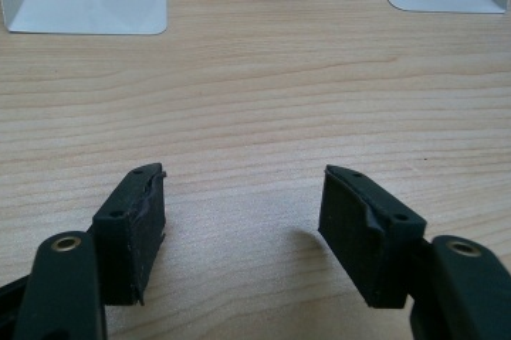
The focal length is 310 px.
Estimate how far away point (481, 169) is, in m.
0.134
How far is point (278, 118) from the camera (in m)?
0.143
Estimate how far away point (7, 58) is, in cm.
15.3
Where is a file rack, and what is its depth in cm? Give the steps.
Pixel: (85, 17)
Endpoints: (3, 17), (166, 17)
Span in pixels = 166 − 3 = 163 px
True span ≈ 8.9 cm
Distance = focal length × true span / span in pixels = 310 × 8.9 / 163 = 16.9 cm
